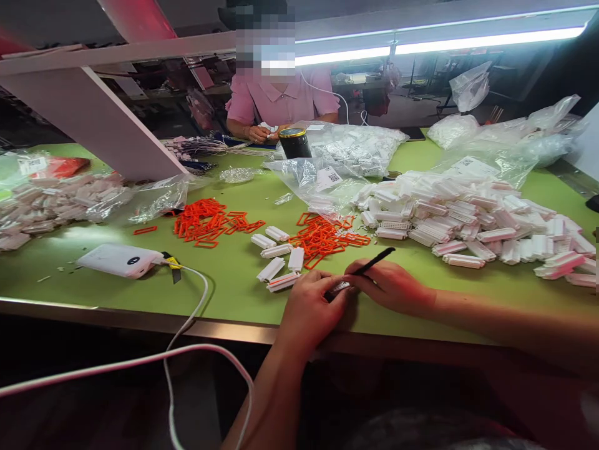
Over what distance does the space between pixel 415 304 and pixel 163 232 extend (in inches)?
21.77

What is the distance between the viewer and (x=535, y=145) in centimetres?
40.3

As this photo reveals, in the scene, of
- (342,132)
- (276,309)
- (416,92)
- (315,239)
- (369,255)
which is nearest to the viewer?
(276,309)

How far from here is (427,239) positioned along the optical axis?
32.8 centimetres

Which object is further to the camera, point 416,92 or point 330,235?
point 416,92

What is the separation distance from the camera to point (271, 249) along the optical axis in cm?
39.3

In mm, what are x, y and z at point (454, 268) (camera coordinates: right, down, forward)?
(253, 94, 293)

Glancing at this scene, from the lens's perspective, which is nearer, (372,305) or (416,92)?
(372,305)

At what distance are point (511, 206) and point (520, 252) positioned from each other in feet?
0.427

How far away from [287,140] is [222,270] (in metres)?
0.387

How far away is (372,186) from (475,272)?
0.293 m

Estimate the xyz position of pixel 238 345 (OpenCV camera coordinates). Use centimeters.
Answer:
(-8.5, 23.3, 32.0)

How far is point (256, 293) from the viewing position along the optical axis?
1.149 feet

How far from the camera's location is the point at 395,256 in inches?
13.31

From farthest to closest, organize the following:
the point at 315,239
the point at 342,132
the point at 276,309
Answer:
the point at 342,132, the point at 315,239, the point at 276,309

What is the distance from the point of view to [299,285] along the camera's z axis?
0.289 m

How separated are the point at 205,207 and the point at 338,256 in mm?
380

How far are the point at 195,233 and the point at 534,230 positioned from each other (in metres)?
0.666

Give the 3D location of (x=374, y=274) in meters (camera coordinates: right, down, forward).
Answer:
(0.095, 0.082, 0.242)

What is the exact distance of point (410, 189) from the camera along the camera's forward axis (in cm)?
36.7

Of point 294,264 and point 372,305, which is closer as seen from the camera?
point 372,305

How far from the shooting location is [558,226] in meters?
0.266

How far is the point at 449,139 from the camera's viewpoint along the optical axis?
1.832 feet
